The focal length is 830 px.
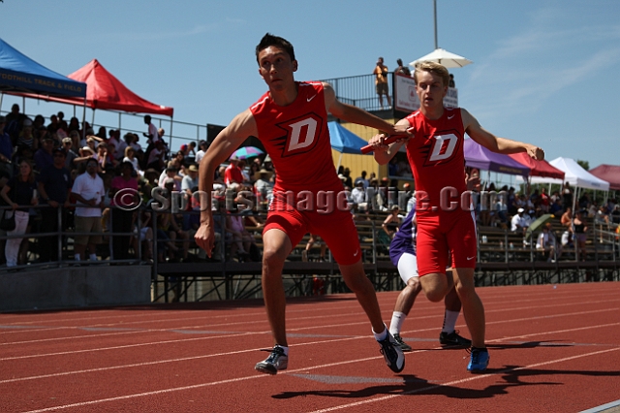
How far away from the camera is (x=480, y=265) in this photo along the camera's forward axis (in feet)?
80.0

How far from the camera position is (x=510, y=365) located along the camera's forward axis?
6152 millimetres

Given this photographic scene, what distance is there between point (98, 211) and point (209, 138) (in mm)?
13717

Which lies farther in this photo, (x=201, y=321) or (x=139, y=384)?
(x=201, y=321)

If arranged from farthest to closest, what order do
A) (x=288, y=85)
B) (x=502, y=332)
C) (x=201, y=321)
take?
(x=201, y=321) > (x=502, y=332) > (x=288, y=85)

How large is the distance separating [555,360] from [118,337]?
4523 mm

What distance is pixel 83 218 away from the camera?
554 inches

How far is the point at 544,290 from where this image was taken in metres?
20.4

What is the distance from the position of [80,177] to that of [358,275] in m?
9.69

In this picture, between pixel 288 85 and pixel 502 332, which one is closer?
pixel 288 85

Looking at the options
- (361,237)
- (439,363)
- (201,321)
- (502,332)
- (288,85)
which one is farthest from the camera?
(361,237)

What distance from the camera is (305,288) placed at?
21.0m

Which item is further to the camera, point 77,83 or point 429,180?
point 77,83

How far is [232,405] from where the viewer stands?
4.63 metres

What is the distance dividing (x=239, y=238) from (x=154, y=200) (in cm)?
225

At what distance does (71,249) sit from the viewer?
50.1 ft

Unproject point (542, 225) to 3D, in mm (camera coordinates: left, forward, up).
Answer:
(-8121, 28953, -658)

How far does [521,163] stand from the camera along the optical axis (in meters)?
30.7

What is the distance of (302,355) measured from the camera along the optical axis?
6914 millimetres

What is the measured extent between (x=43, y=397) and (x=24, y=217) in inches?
342

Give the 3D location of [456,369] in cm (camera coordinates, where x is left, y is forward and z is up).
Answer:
(-105, 596, -117)

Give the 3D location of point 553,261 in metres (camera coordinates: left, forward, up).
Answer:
(-8.47, 28.88, -1.90)

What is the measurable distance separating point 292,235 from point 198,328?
4770 millimetres
